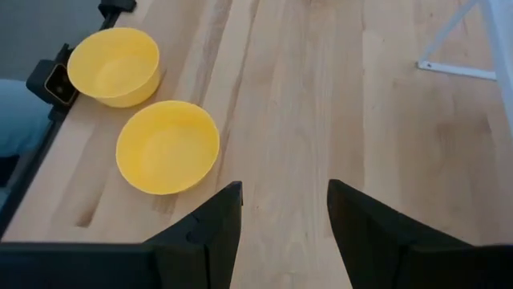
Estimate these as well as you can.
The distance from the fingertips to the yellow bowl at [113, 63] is 38.8 cm.
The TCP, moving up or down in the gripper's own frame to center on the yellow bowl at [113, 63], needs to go 3.6 cm up.
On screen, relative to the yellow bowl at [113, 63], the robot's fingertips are lower.
